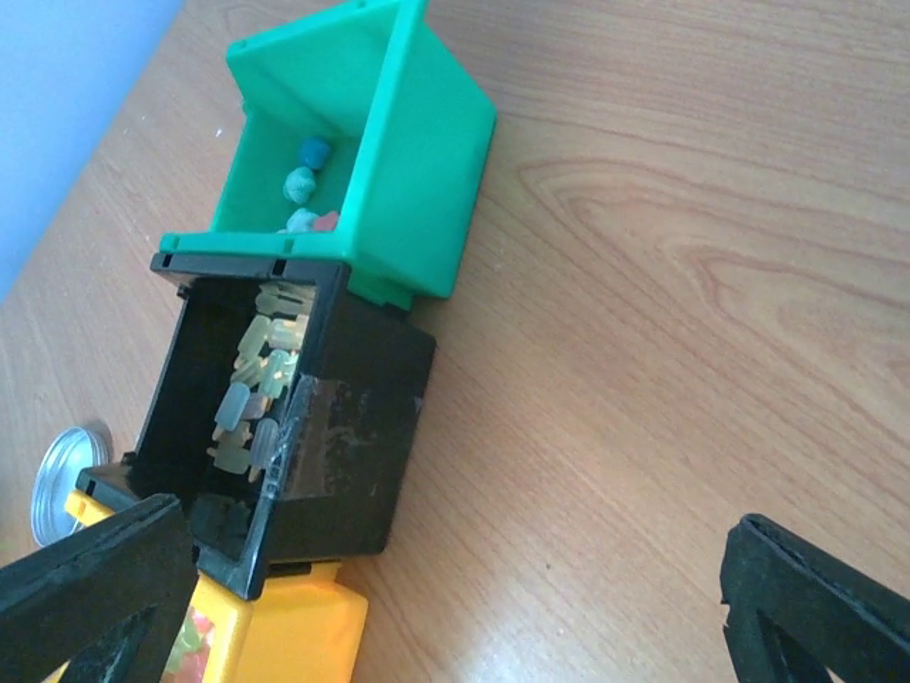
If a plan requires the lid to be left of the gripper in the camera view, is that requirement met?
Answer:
yes
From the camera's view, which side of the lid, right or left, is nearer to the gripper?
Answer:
right
